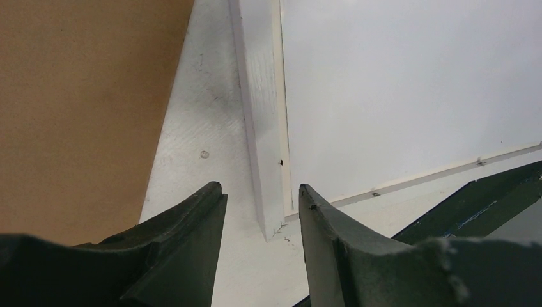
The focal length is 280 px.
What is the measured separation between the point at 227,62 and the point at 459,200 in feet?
1.095

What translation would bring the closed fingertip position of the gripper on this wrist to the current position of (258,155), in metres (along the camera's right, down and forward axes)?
(-0.002, -0.018, 0.044)

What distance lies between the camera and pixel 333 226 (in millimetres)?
86

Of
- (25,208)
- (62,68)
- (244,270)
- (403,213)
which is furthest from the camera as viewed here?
(403,213)

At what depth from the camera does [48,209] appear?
19.1 centimetres

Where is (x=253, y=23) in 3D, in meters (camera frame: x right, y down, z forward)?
(-0.009, -0.073, 0.152)

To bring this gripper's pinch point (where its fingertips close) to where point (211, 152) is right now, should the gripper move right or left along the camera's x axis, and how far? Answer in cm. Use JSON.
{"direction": "left", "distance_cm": 3.9}

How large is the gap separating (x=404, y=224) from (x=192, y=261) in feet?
1.017

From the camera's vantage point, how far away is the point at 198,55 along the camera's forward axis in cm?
17.5

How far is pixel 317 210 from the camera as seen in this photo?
10.0cm

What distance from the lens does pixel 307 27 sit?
6.84 inches

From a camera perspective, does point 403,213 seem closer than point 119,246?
No

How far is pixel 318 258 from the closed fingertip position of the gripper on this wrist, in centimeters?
6.9

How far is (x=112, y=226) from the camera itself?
213 millimetres

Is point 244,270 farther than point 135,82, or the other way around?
point 244,270

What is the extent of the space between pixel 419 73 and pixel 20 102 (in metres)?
0.276

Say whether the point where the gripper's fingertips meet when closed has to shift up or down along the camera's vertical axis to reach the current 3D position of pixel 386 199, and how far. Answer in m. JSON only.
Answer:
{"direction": "down", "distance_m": 0.024}

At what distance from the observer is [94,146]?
0.181 metres

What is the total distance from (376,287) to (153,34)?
172 mm

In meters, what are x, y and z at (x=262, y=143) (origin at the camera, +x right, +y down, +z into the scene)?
(-0.005, -0.009, 0.190)

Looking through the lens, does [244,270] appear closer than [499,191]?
Yes

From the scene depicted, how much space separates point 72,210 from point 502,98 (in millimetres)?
387

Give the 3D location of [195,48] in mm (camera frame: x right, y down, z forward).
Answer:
(-46, -68, 173)

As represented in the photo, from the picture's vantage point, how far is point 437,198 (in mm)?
329

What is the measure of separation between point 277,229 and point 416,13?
196 mm

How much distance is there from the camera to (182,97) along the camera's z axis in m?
0.185

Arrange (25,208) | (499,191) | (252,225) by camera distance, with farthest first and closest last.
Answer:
(499,191)
(252,225)
(25,208)
